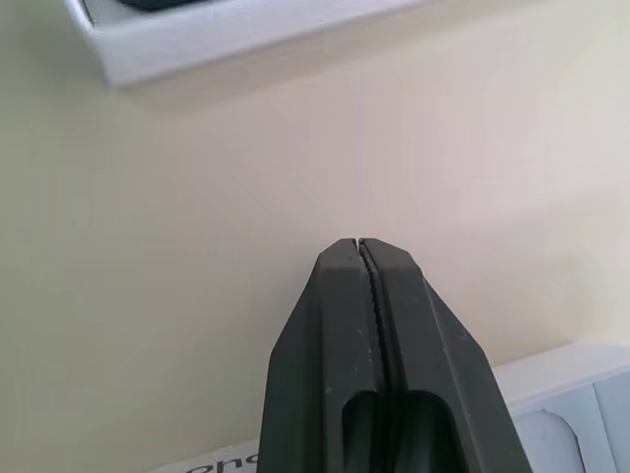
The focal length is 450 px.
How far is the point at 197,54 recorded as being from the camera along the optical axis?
0.10 m

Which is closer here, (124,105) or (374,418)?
(374,418)

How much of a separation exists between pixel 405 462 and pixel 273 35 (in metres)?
0.09

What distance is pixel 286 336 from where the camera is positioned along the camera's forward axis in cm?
7.0

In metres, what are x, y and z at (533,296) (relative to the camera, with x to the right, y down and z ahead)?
(0.055, 0.015, 0.113)

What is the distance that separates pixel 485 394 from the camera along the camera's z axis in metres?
0.06

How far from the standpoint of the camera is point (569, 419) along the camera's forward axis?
0.11 metres

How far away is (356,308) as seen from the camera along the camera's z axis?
0.227 ft

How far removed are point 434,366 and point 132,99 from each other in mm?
83

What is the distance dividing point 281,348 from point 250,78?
0.07 meters

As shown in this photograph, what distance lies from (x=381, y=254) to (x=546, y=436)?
69mm

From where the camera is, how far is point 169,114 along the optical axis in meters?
0.10

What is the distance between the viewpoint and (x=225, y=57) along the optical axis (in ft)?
0.34

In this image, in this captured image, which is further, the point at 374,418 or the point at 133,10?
the point at 133,10

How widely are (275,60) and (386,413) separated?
81 mm

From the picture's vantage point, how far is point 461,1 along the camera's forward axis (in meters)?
0.12

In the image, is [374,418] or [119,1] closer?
[374,418]

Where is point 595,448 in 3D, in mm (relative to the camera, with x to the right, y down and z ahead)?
(68, 51, 109)

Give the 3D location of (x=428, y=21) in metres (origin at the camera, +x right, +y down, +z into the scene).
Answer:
(0.029, -0.055, 0.114)

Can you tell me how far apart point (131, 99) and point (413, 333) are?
0.08 metres

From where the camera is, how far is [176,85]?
101 mm
